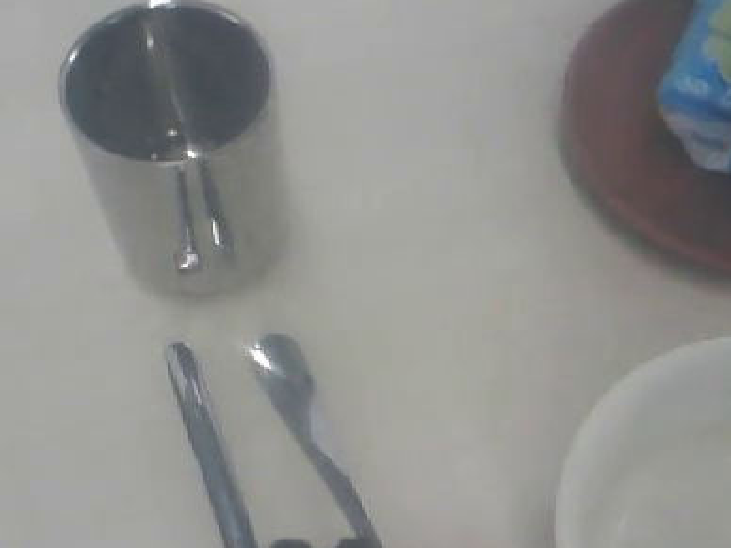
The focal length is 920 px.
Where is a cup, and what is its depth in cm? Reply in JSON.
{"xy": [166, 85], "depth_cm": 32.7}
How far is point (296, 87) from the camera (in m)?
0.408
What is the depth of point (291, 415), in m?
0.330
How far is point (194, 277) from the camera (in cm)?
33.9
